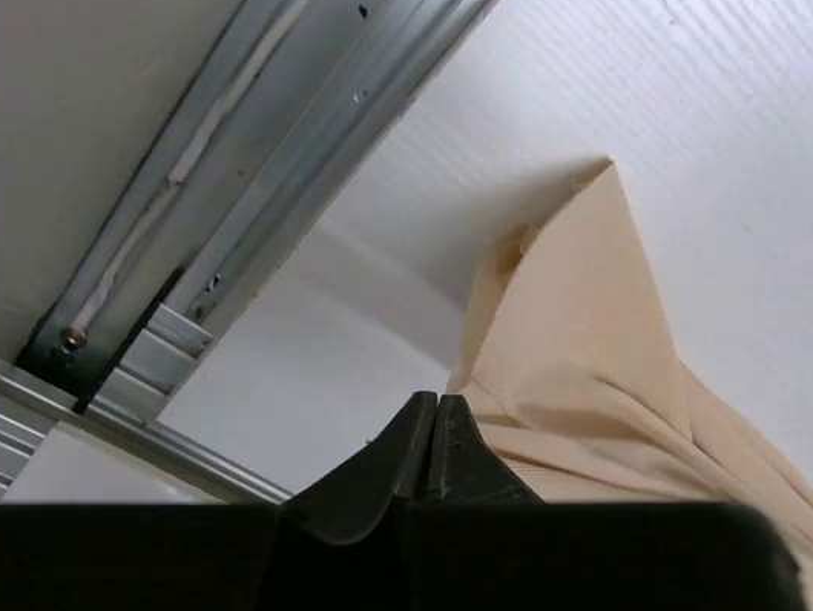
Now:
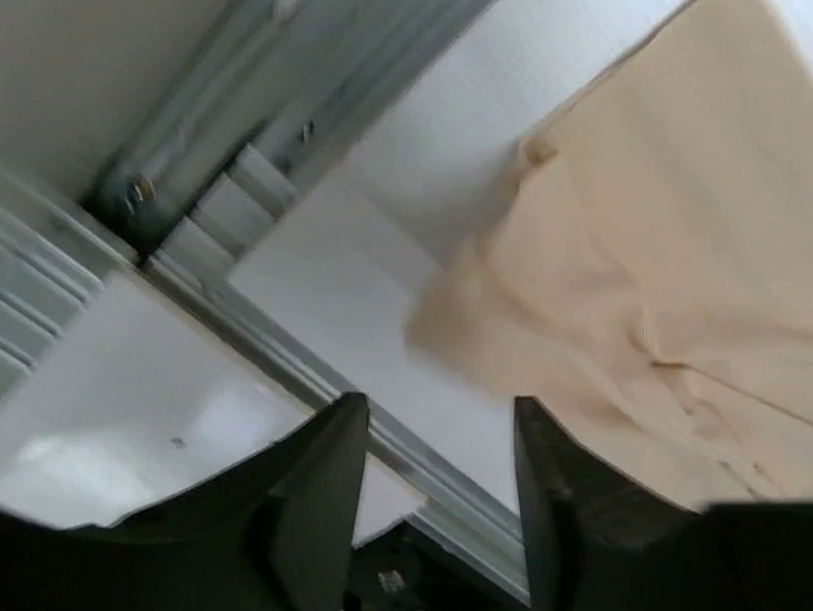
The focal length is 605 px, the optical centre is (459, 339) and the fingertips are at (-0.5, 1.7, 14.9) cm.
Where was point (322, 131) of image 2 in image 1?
[227, 281]
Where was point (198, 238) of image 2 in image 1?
[130, 382]
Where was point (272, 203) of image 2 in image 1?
[190, 347]
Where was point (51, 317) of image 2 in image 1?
[4, 471]
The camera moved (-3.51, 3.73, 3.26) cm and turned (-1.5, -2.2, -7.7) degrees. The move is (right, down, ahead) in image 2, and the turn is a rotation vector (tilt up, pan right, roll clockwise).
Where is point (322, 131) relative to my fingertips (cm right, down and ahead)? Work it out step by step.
Match in image 1: (227, 281)
Lens distortion: small
Without the rotation = (227, 281) rotated by (1.5, 2.2, 7.7) degrees = (263, 237)
Shift in y = 237 - 131 = 106 px
Pixels from centre = 237 - 339 = -102 px
Depth = (focal length · move down - pixels from centre · move ahead) / shift = (605 · 3.73 - (-102) · 3.26) / 106 = (2256.65 - (-332.52)) / 106 = 2589.17 / 106 = 24.4 cm
Right of the camera = (x - centre x) · depth / focal length = (322 - 459) · 24.4 / 605 = -5.5 cm
Down from the camera = (y - centre y) · depth / focal length = (131 - 339) · 24.4 / 605 = -8.4 cm
Offset = (right, down, depth) - fingertips = (-5.5, -8.4, 24.4) - (-0.5, 1.7, 14.9) = (-5.0, -10.1, 9.5) cm
Between the fingers? no
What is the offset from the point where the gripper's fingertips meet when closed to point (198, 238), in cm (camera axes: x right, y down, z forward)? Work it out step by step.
Match in image 1: (130, 382)
Lens distortion: small
Without the rotation = (130, 382) rotated by (1.5, 2.2, 7.7) degrees = (158, 323)
Shift in y = 323 - 238 = 85 px
Pixels from centre = 323 - 339 = -16 px
Depth = (focal length · move down - pixels from centre · move ahead) / shift = (605 · 3.73 - (-16) · 3.26) / 85 = (2256.65 - (-52.16)) / 85 = 2308.81 / 85 = 27.2 cm
Right of the camera = (x - centre x) · depth / focal length = (198 - 459) · 27.2 / 605 = -11.7 cm
Down from the camera = (y - centre y) · depth / focal length = (238 - 339) · 27.2 / 605 = -4.5 cm
Offset = (right, down, depth) - fingertips = (-11.7, -4.5, 27.2) - (-0.5, 1.7, 14.9) = (-11.2, -6.2, 12.3) cm
Between the fingers? no
